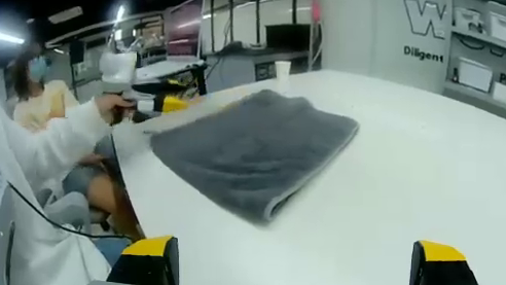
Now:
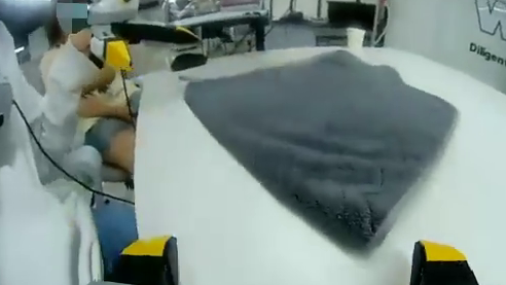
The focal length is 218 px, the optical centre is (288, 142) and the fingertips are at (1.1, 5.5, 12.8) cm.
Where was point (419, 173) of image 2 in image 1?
[299, 177]
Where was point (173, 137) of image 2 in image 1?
[149, 181]
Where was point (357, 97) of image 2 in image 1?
[270, 132]
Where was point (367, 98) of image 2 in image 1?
[278, 131]
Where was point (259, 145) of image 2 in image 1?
[206, 175]
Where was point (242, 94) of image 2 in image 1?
[191, 143]
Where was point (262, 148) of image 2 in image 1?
[207, 177]
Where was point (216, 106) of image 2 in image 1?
[174, 151]
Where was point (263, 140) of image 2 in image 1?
[207, 171]
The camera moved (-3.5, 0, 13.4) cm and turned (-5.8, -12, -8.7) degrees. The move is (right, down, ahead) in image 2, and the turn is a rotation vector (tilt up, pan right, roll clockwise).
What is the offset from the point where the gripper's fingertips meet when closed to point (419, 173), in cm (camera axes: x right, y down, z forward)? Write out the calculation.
Same point in image 1: (299, 177)
Lens distortion: too large to triangulate
Depth by eye: about 15.4 cm
Right of the camera: about 10.6 cm
Down from the camera: about 2.5 cm
From the fingertips = (right, down, depth) - fingertips = (10.6, 2.5, 15.4) - (1.1, 5.5, 12.8) = (9.5, -3.0, 2.6) cm
Would the fingertips close on that exact spot? no
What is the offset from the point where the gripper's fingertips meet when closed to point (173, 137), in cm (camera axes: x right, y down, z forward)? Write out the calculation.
Same point in image 1: (149, 181)
Lens distortion: too large to triangulate
Depth by eye: about 22.6 cm
Right of the camera: about -13.3 cm
Down from the camera: about -0.6 cm
From the fingertips = (right, down, depth) - fingertips = (-13.3, -0.6, 22.6) - (1.1, 5.5, 12.8) = (-14.4, -6.1, 9.8) cm
Would the fingertips close on that exact spot? no
